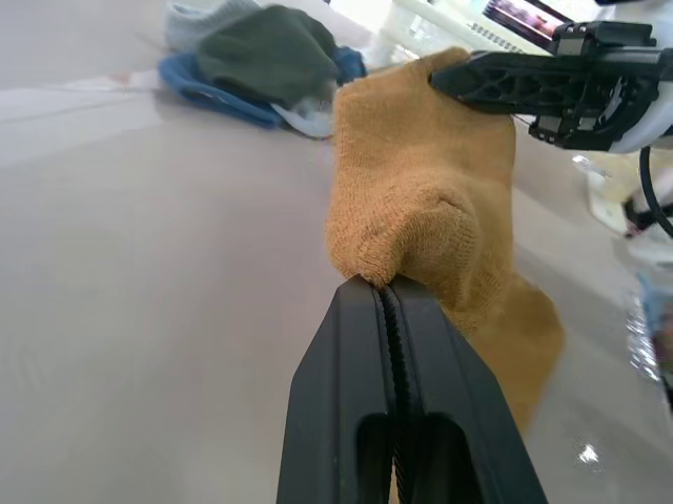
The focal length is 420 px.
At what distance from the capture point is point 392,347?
70mm

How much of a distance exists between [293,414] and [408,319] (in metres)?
0.025

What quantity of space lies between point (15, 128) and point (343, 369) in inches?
9.26

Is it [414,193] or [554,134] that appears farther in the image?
[554,134]

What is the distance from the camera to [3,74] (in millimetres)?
237

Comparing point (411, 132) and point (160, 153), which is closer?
point (411, 132)

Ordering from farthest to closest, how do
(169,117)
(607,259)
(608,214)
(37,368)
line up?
(608,214)
(607,259)
(169,117)
(37,368)

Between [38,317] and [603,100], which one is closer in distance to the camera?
[38,317]

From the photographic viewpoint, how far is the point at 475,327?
0.118 metres

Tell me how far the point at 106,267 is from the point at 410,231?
0.136 metres

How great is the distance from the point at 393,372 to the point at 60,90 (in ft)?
0.916

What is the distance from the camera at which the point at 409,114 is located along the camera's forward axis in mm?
186

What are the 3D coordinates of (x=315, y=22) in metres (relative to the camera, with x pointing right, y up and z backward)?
(-0.019, 0.201, -0.352)

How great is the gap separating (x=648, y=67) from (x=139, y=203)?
237 mm

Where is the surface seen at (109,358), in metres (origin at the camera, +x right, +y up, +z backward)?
(-0.079, -0.036, -0.143)

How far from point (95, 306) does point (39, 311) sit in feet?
0.057

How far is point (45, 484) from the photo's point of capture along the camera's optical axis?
0.366ft

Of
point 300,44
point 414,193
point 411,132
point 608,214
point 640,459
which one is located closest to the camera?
point 414,193

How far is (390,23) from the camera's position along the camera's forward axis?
1.448ft

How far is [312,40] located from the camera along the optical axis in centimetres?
33.8

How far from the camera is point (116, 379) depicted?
13.9 cm

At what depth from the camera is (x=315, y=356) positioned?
6.8 cm

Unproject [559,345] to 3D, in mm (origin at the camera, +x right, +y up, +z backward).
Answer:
(138, -56, -257)
